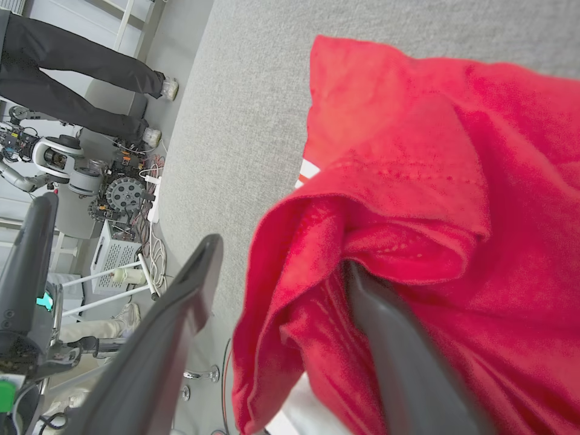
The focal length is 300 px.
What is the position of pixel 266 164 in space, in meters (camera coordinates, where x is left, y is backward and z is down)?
(0.017, -0.208, -0.038)

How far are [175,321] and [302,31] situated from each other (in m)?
0.20

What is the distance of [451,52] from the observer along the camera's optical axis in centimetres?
12.3

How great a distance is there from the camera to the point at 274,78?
0.21m

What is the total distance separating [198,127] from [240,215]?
136 millimetres

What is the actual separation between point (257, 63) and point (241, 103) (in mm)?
33

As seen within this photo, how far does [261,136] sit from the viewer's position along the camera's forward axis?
21.7 centimetres

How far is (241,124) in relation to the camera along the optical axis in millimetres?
241

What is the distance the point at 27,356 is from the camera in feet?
0.60

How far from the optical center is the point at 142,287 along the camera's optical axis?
1.37 m

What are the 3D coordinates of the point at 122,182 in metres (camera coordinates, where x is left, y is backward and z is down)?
(1.078, -1.840, -0.228)

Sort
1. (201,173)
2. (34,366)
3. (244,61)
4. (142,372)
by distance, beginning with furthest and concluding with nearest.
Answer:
(201,173), (244,61), (34,366), (142,372)

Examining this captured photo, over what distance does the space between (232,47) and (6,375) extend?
1.008ft

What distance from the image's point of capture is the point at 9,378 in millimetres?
169

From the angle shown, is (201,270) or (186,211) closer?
(201,270)

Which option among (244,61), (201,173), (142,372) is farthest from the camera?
(201,173)

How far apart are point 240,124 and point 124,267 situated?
148.9cm

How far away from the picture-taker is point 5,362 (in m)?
0.17

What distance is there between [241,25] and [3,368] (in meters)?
0.32

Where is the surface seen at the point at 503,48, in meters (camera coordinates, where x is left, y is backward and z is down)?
(-0.077, -0.109, -0.061)

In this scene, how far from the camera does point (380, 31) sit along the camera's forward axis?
0.15 meters

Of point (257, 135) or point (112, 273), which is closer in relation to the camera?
point (257, 135)

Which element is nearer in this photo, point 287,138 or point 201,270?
point 201,270
